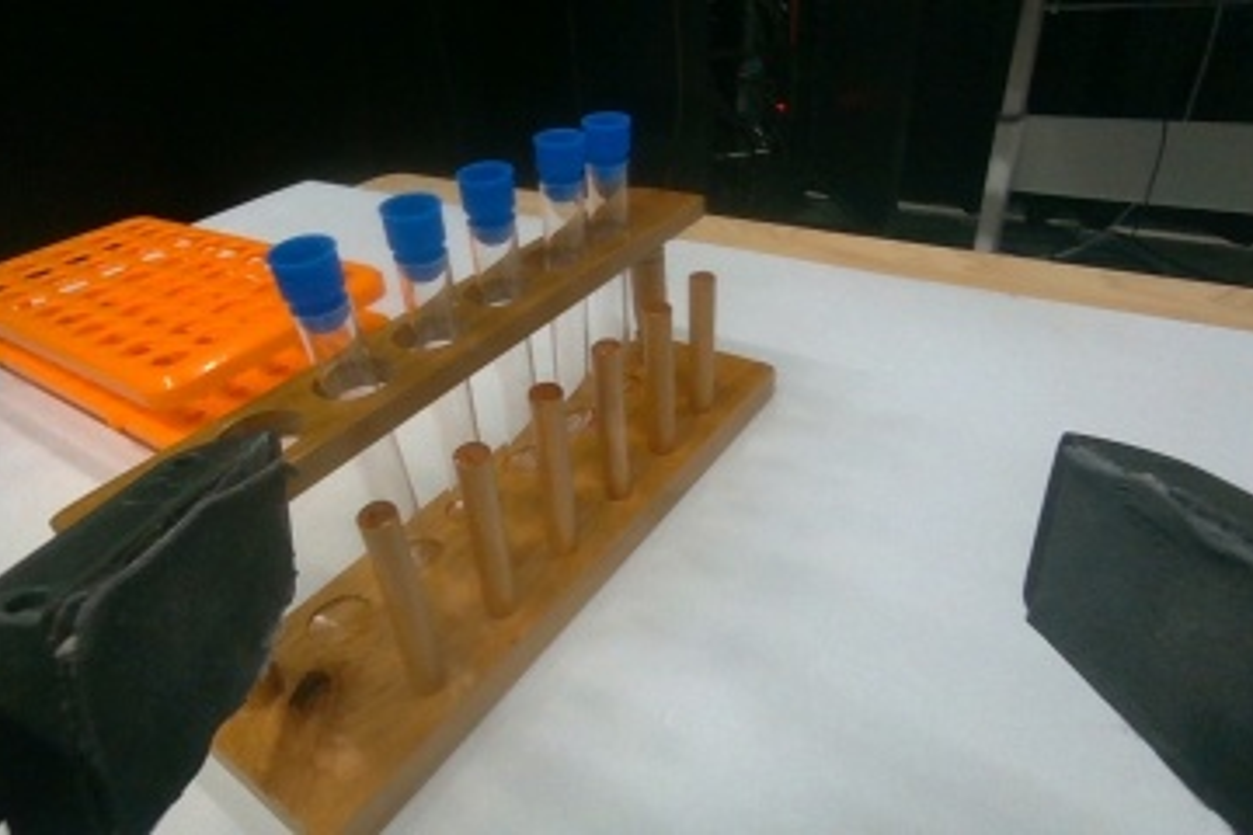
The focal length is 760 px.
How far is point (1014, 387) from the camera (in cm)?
31.4
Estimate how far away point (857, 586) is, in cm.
23.3
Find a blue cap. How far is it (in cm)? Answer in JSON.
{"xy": [301, 259], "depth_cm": 17.4}
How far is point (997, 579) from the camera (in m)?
0.230
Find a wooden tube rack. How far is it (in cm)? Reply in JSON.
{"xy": [342, 732], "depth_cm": 19.5}
